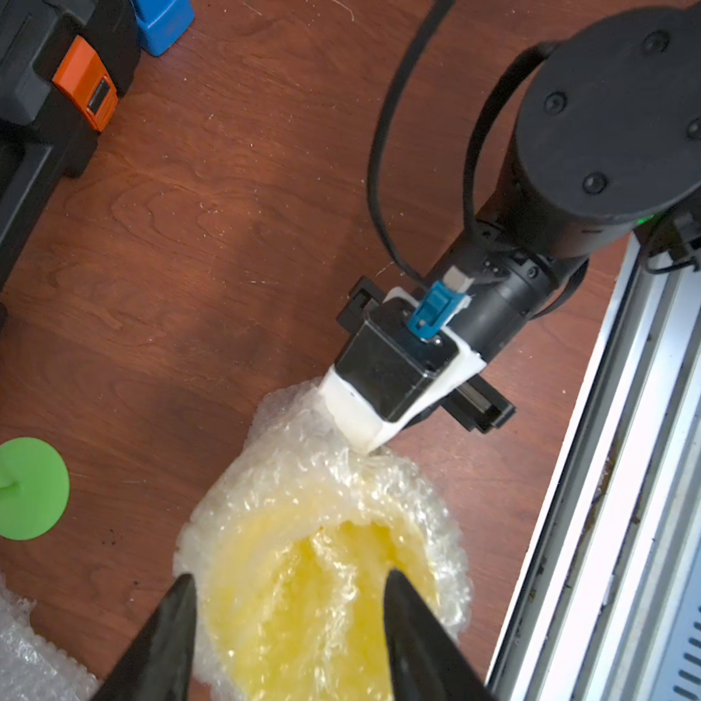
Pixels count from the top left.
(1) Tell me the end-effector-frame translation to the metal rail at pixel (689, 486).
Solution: 29.5 centimeters right, 12.6 centimeters down and 15.8 centimeters forward.
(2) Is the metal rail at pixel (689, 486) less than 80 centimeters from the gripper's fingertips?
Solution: Yes.
